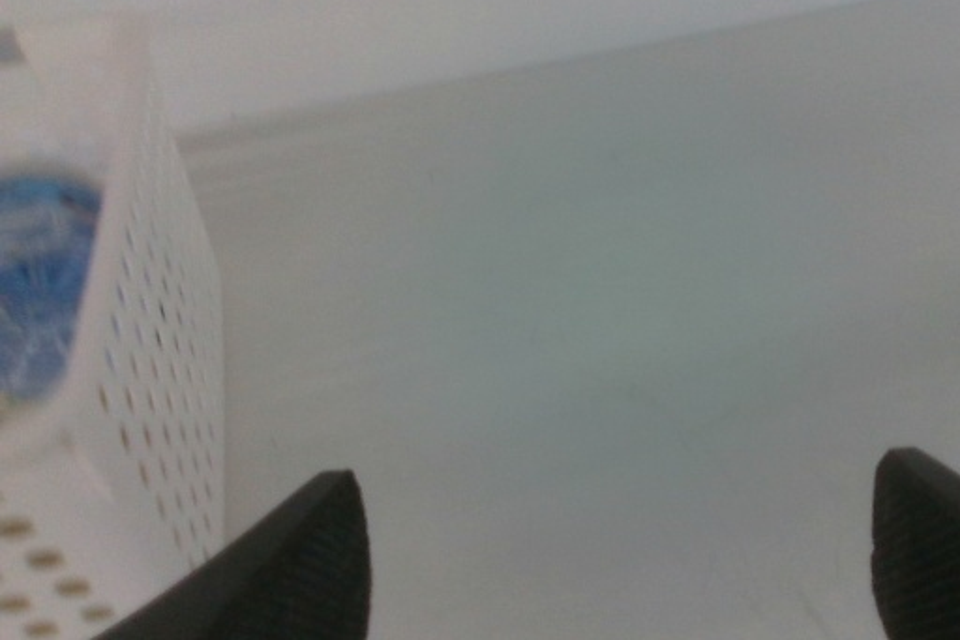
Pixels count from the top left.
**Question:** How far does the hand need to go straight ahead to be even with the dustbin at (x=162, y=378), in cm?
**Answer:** 15.7

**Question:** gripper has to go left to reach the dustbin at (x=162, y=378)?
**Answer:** yes

